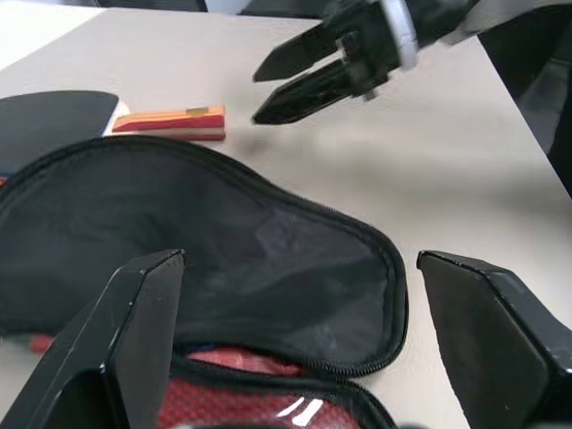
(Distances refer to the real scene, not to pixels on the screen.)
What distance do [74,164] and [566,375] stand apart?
1.062 feet

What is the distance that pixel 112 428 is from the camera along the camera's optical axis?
0.061 meters

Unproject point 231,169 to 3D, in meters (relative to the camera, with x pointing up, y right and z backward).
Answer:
(0.033, -0.041, -0.305)

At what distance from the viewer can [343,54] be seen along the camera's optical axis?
269 mm

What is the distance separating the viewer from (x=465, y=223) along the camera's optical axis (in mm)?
297

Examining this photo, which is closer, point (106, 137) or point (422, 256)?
point (422, 256)

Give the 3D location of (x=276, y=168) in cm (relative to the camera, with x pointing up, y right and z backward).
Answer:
(3.7, -0.8, -33.5)

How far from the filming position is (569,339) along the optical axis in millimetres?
63

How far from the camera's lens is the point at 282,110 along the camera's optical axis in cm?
32.3

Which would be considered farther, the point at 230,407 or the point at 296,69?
the point at 296,69

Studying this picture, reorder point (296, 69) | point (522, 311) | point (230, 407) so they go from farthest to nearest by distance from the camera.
point (296, 69) → point (230, 407) → point (522, 311)

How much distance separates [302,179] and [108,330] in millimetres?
269

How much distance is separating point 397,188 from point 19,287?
26.6cm

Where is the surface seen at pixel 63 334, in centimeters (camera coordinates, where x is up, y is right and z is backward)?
(-1.9, -3.6, -6.2)

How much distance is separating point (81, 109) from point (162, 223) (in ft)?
0.626

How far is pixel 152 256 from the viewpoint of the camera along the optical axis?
0.091 metres

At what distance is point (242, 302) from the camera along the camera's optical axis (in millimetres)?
225

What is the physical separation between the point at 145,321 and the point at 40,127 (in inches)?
13.85

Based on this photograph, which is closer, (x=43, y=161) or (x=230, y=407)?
(x=230, y=407)

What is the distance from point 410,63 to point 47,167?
0.879ft

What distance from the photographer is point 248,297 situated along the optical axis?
8.98 inches

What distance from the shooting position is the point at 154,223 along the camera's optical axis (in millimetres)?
269

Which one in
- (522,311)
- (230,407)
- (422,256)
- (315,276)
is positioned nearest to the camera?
(522,311)
